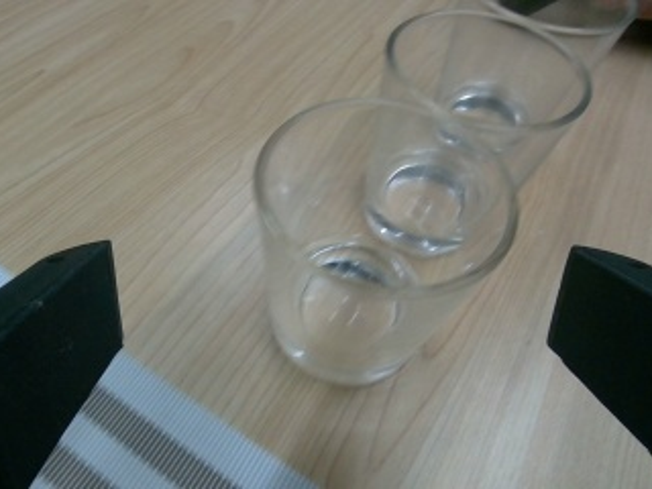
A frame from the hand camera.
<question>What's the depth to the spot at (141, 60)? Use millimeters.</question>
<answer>285 mm.</answer>
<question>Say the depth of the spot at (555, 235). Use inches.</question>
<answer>9.1 in.</answer>
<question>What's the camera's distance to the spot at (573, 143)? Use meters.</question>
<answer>0.272 m.</answer>
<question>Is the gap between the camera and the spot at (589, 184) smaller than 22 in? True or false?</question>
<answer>True.</answer>
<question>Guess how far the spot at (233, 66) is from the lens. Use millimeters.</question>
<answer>289 mm.</answer>
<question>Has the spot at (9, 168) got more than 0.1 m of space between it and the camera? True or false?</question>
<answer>True.</answer>
